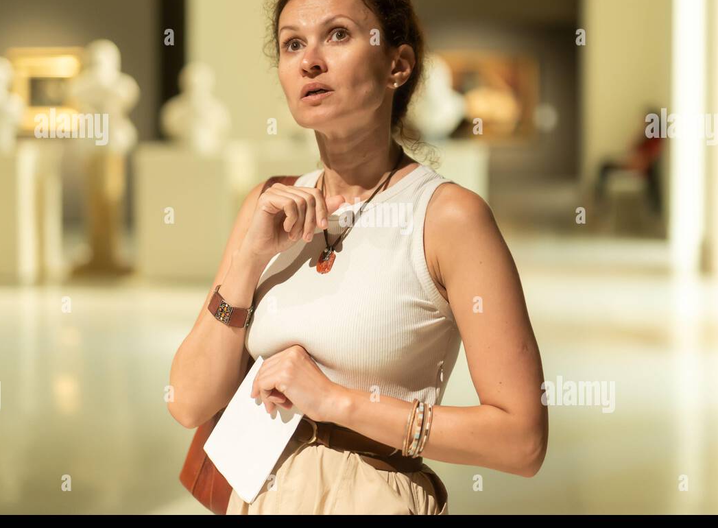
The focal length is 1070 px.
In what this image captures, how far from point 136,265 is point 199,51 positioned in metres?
5.58

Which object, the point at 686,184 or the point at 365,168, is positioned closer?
the point at 365,168

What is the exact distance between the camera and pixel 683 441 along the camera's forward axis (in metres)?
5.31

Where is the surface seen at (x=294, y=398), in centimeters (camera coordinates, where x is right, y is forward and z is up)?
(-11, 184, -23)

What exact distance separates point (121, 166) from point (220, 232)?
193cm

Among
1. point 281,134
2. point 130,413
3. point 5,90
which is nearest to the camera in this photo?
point 130,413

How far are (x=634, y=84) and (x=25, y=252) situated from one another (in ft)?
40.0

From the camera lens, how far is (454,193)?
6.08 ft

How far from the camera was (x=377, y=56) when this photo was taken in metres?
1.88

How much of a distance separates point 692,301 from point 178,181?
5416 mm

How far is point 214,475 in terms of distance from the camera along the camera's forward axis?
2052 millimetres

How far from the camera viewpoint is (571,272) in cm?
1166

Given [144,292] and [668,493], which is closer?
[668,493]

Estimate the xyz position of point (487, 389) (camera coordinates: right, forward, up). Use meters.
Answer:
(0.22, 1.84, -0.22)

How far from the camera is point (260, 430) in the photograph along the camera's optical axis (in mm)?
1945

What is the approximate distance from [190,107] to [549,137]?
16249mm

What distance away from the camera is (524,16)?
2355 cm

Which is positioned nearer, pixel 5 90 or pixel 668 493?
pixel 668 493

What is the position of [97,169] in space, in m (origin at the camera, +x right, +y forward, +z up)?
(-2.99, 12.28, 1.08)

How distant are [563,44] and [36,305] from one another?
18.5 m

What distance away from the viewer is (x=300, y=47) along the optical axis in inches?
74.2

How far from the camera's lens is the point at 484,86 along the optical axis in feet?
87.9

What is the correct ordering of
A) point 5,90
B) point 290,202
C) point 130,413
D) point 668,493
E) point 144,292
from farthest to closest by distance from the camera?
point 5,90 → point 144,292 → point 130,413 → point 668,493 → point 290,202
